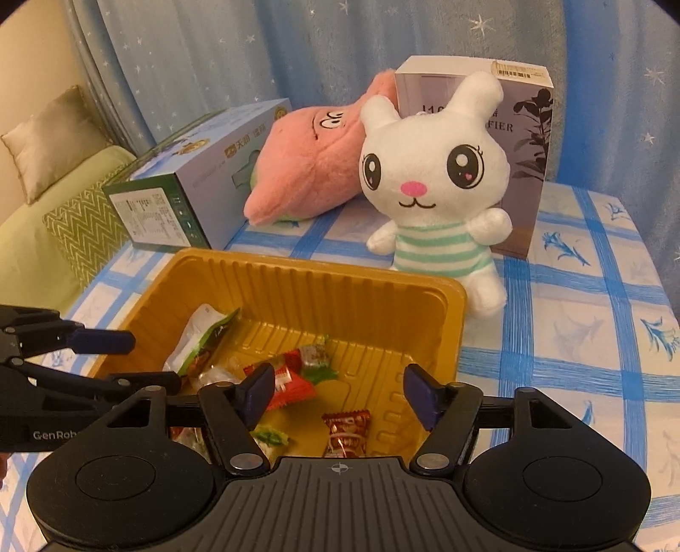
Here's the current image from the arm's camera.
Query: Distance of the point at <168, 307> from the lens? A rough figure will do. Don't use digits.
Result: twenty-eight centimetres
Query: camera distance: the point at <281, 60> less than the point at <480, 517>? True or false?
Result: false
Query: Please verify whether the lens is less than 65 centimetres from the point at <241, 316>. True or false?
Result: true
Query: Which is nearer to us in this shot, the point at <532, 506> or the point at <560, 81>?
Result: the point at <532, 506>
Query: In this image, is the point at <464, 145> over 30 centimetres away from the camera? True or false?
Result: false
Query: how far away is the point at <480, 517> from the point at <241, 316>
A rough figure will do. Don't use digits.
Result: twenty-nine centimetres
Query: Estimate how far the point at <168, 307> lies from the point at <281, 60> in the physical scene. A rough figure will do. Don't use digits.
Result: fifty-six centimetres
